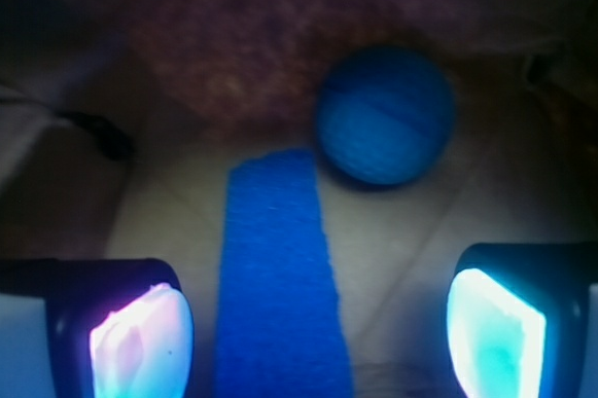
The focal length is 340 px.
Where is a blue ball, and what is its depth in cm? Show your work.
Location: (385, 113)
Opposite edges: (365, 182), (403, 48)
Size in the image = √((403 − 365)² + (182 − 48)²) = 139 px
Real size ≈ 3.9 cm
Distance from the camera = focal length × real size / size in the image = 340 × 3.9 / 139 = 9.5 cm
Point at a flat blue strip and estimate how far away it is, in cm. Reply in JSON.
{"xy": [281, 278], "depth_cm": 7.8}
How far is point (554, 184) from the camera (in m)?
0.098
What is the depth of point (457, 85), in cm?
11.3
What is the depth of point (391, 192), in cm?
10.6
